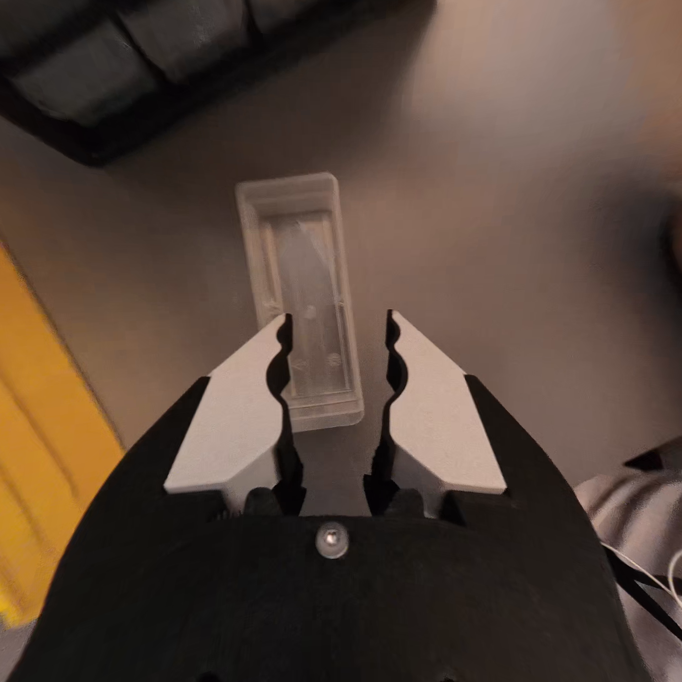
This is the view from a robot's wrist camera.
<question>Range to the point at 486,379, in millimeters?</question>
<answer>216 mm</answer>
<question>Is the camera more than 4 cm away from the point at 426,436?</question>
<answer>yep</answer>
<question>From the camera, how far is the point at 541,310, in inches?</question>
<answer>8.4 in</answer>
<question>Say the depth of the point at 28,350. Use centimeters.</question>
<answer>17.8 cm</answer>
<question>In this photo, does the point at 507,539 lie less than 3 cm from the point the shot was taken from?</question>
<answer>nope</answer>
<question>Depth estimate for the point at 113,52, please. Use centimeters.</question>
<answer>13.8 cm</answer>
